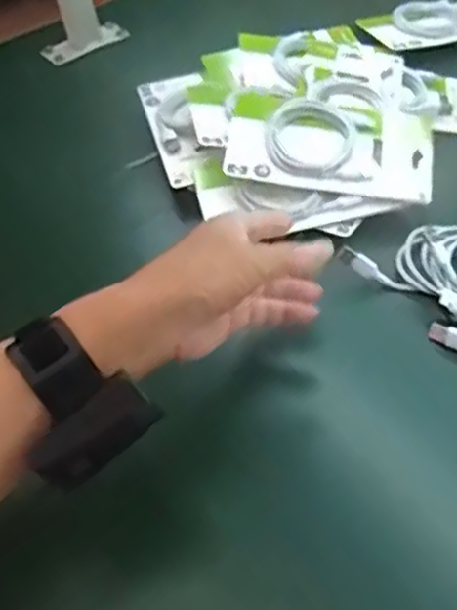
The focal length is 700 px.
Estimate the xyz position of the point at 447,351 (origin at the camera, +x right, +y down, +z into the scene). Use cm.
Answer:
(16.9, 3.6, 52.9)

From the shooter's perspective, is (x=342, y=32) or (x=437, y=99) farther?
(x=342, y=32)

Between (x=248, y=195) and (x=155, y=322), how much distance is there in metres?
0.236

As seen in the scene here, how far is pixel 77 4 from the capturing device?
84.5cm

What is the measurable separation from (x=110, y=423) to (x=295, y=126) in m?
0.348

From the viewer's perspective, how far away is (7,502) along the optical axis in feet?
1.387

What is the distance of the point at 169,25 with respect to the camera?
0.923 m

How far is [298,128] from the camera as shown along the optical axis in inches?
24.62

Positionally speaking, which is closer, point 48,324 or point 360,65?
point 48,324

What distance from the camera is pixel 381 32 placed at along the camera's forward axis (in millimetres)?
786

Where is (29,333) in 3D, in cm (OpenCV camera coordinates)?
(-11.1, 1.7, 40.7)

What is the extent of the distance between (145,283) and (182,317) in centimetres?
2.9

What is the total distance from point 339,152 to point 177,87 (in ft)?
0.735

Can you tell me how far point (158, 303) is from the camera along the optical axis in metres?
0.419

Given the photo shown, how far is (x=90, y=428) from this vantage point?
1.264 feet

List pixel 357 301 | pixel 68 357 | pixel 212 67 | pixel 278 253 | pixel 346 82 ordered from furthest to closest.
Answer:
pixel 212 67 → pixel 346 82 → pixel 357 301 → pixel 278 253 → pixel 68 357

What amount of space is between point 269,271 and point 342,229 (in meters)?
0.186

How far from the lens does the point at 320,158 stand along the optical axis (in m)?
0.612

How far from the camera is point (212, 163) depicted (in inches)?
26.13

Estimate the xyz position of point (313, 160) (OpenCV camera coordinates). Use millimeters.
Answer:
(74, -123, 613)

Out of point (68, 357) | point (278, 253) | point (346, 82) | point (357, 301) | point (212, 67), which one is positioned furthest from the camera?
point (212, 67)

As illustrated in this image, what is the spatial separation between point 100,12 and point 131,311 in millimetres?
604

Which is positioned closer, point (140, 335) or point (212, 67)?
point (140, 335)
